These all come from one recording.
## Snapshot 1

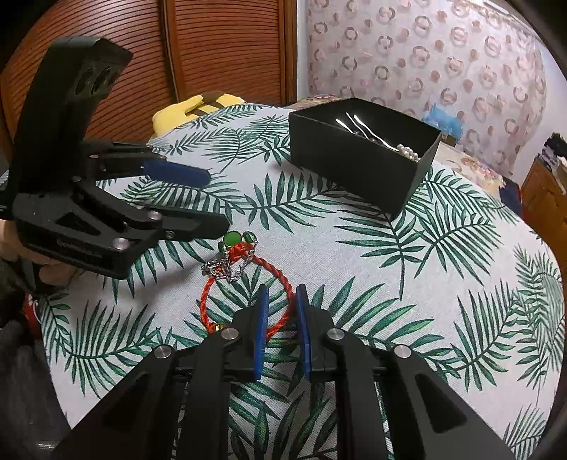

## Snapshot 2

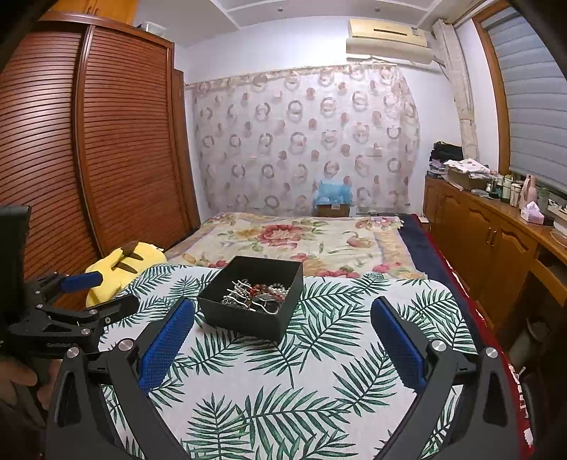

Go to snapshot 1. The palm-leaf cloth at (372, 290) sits 13.0 centimeters from the camera.
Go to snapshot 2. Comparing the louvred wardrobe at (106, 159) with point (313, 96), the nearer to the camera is the louvred wardrobe at (106, 159).
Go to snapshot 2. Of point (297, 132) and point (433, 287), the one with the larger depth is point (297, 132).
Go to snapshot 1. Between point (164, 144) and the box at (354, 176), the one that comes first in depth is the box at (354, 176).
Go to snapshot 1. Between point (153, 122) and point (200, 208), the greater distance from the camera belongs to point (153, 122).
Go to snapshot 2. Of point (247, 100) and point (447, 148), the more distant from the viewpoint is point (247, 100).
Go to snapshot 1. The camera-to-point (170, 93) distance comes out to 67.5 centimeters.
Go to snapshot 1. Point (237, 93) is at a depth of 92.2 centimeters.
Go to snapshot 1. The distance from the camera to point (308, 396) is 9.2 centimeters.
